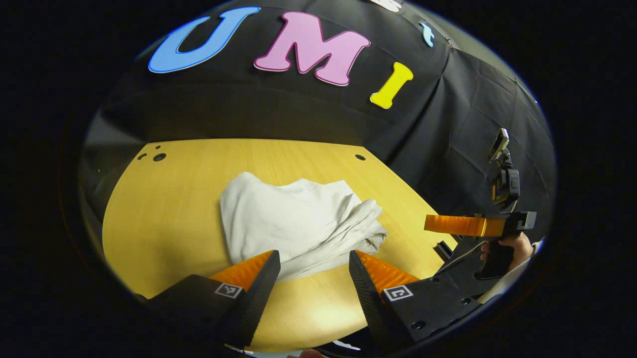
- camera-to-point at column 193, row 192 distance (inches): 11
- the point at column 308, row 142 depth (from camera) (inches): 27
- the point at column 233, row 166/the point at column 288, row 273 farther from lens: point at column 233, row 166
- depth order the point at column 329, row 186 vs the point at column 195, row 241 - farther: point at column 329, row 186
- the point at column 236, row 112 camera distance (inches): 16
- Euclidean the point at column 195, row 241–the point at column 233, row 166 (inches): 10
